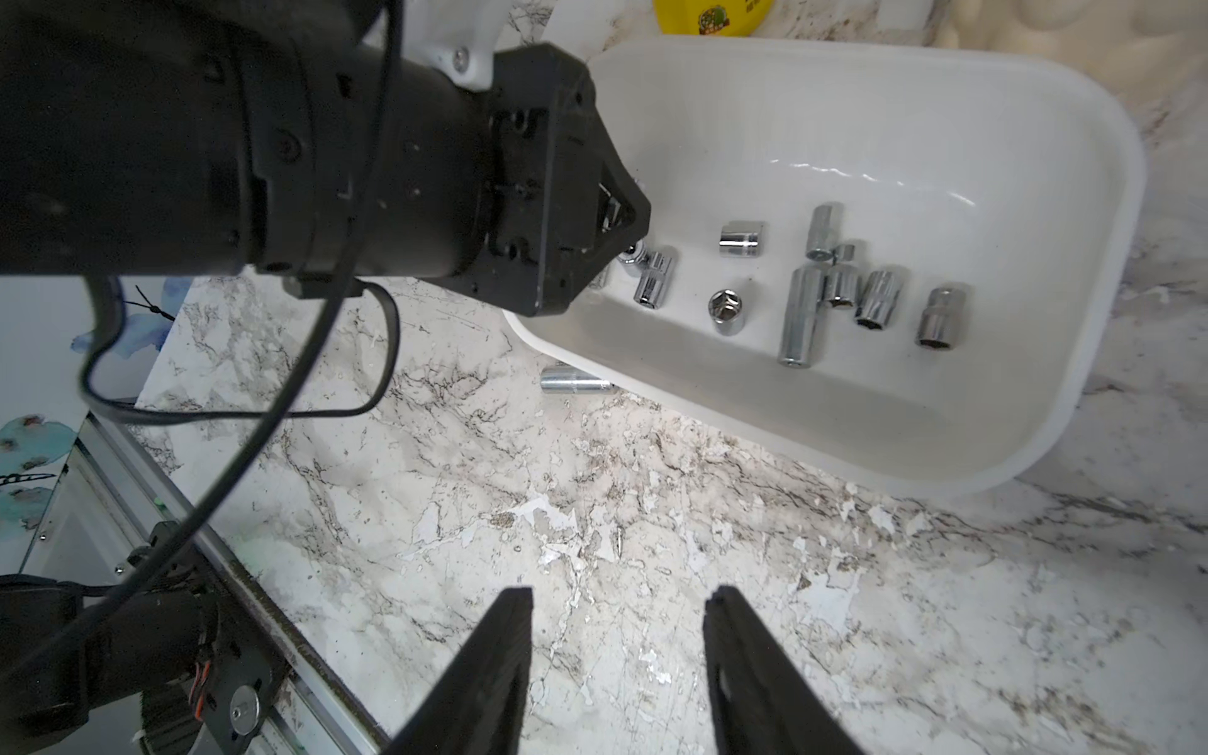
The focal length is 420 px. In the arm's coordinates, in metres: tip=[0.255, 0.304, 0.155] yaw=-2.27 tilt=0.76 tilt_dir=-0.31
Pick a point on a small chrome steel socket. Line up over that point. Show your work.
Small chrome steel socket: pixel (937, 336)
Where the gripper would land: (699, 536)
Error right in the picture ≈ 0.115 m
Error up in the picture ≈ 0.090 m
Picture right, in the arm's axes = (cos(yaw), sin(yaw)) = (cos(-2.27), sin(-2.27)) = (-0.644, -0.765)
Picture up, in the arm's axes = (-sin(yaw), cos(yaw)) = (0.765, -0.644)
Move = error right × picture right + error up × picture up = 0.115 × (-0.644, -0.765) + 0.090 × (0.765, -0.644) = (-0.005, -0.146) m
Target = tip + move = (0.255, 0.304) + (-0.005, -0.146) = (0.250, 0.158) m
Distance to move = √((-0.005)² + (-0.146)²) = 0.146 m
Already lined up (within 0.02 m)? 0.146 ≥ 0.02, so no
